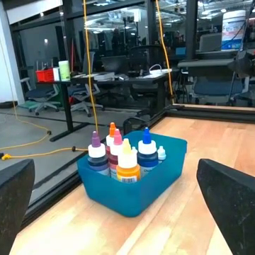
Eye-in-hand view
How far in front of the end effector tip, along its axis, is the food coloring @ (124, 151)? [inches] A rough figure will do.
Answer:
8 in.
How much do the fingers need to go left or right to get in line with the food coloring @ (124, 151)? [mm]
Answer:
Right 27 mm.
